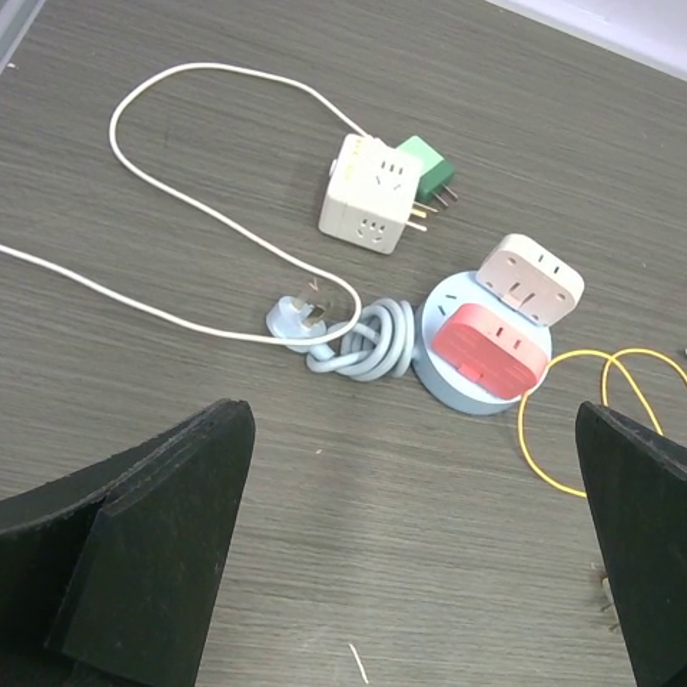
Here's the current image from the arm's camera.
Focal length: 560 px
If this image had been mistakenly mirrored left-to-right, on which side of the white adapter seen at column 369, row 203 would the pink power strip seen at column 487, row 349 appear, right or left? Return JSON.
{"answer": "left"}
In the camera image, which way should you not move to go from the white adapter seen at column 369, row 203 toward the pink power strip seen at column 487, row 349, left or right? Return JSON.
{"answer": "left"}
